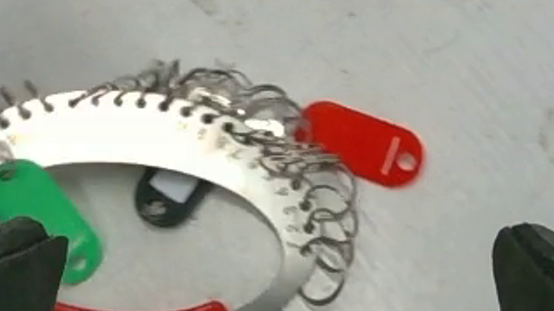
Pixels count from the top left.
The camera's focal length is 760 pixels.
width of the red key at pixel [380, 151] more than 0.4 inches? Answer in JSON.
Answer:
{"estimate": true}
Which way across the photo must the red key at pixel [380, 151] be dragged so that it reaches the green key at pixel [20, 187]? Answer right or left. Answer in JSON.
Answer:
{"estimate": "left"}
